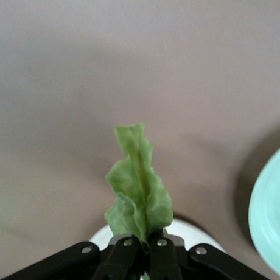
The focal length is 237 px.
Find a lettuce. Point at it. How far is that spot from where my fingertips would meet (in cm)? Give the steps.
Where the fingertips would meet: at (150, 232), depth ~ 16.4 cm
Lettuce: at (138, 190), depth ~ 13.3 cm
Forward = object depth - fingertip depth = 13.3 - 16.4 = -3.1 cm
Right of the fingertips ~ -0.5 cm
Down from the fingertips ~ -3.6 cm
Straight-line distance = sqrt(forward**2 + right**2 + down**2) = sqrt((-3.1)**2 + (-0.5)**2 + (-3.6)**2) = 4.8 cm
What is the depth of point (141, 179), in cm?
13.4
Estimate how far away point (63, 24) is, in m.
0.231
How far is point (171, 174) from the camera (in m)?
0.260
